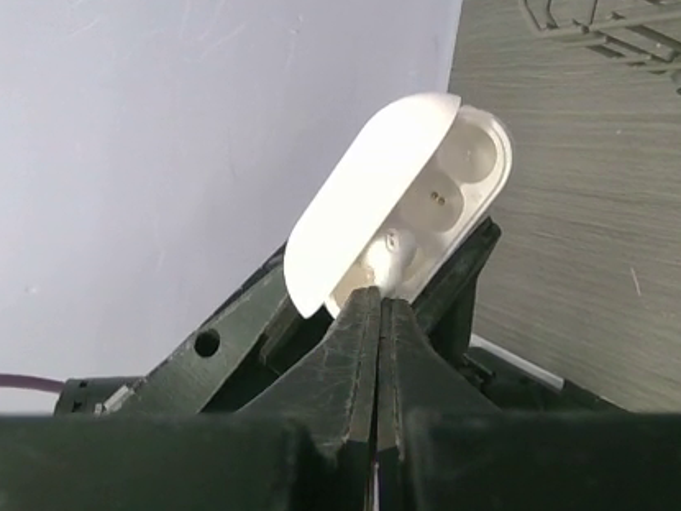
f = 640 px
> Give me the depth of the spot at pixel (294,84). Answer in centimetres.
74.5
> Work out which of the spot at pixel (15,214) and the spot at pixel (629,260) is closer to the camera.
spot at pixel (629,260)
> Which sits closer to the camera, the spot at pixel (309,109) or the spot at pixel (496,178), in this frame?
spot at pixel (496,178)
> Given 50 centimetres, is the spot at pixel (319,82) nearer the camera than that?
nope
